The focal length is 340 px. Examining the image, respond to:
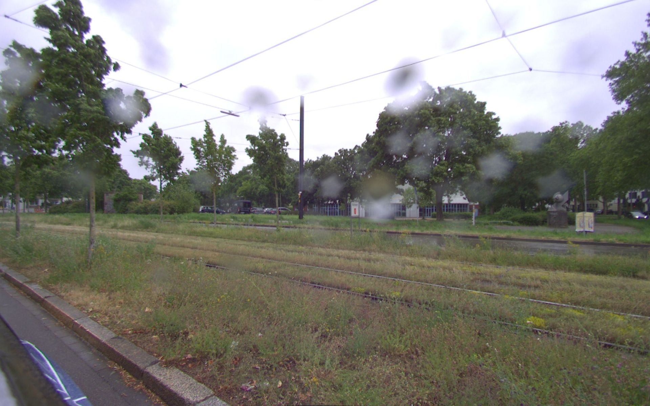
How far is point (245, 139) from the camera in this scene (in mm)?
17642

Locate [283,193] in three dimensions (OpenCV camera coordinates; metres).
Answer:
(-1.92, -0.46, 17.84)

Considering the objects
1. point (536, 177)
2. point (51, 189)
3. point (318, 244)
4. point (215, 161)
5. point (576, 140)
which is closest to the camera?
point (318, 244)

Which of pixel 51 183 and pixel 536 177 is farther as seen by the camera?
pixel 51 183

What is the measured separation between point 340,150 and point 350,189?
5.47m

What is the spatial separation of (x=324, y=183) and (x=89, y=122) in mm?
45180

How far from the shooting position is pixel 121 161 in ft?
25.7

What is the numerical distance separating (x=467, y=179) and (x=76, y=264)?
82.6ft

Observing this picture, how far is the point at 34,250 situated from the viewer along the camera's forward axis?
28.1 feet

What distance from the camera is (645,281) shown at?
21.2ft

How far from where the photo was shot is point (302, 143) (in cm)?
3098

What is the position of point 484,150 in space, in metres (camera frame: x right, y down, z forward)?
(12.81, -3.91, 26.23)

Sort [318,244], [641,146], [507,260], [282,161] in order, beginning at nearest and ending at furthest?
1. [507,260]
2. [318,244]
3. [282,161]
4. [641,146]

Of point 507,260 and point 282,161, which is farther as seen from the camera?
point 282,161

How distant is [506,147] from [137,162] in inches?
1129

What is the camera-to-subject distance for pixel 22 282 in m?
6.15

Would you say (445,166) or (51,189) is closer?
(445,166)

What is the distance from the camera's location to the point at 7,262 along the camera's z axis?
8310 mm

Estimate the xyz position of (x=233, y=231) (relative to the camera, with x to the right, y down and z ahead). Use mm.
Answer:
(-4523, 1501, 17706)

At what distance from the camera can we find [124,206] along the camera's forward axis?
46.2 meters

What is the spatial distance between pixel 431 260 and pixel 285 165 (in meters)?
10.9

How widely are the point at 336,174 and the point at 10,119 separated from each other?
34.7 m

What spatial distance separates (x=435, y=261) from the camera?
29.5 feet
